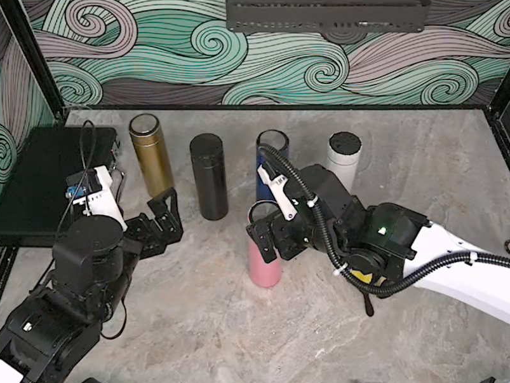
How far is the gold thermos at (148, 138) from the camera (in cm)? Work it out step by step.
Real span ≈ 10.9 cm
Endpoints: (139, 113), (156, 163)
Apparent span = sqrt((156 - 139)^2 + (163 - 113)^2) = 53 px
Focal length ≈ 460 px
Distance from the camera = focal length * real span / apparent span = 460 * 10.9 / 53 = 94.6 cm
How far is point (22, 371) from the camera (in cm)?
45.3
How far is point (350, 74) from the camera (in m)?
1.211
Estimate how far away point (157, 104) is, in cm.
125.7
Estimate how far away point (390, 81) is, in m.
1.231
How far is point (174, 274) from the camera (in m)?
0.936
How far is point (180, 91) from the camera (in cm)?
123.6
